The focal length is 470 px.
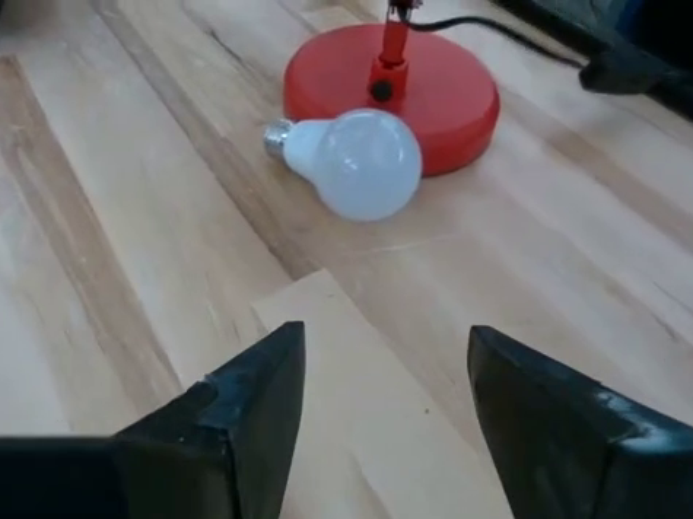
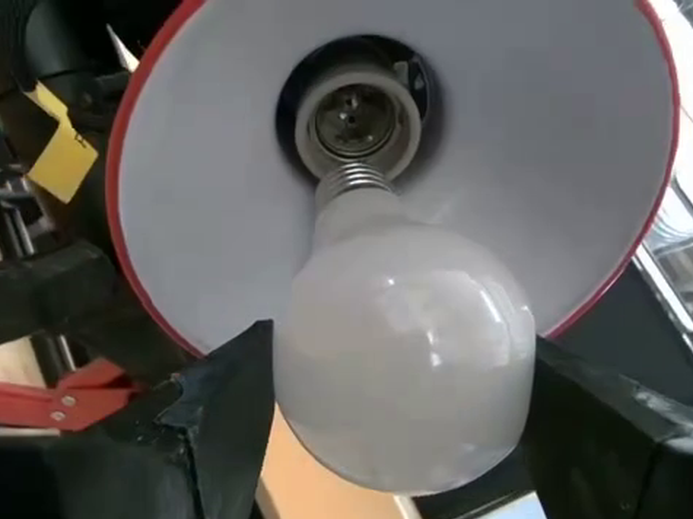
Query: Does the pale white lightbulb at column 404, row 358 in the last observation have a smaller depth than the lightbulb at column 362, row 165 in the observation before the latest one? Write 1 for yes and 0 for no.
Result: 1
